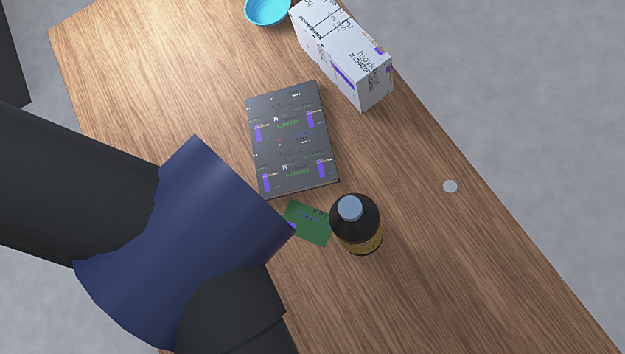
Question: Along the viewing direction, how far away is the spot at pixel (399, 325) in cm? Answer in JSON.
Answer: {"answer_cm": 61.3}

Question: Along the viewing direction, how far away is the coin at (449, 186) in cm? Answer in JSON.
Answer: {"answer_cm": 66.5}

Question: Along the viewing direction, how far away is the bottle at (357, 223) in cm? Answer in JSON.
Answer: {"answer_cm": 54.0}

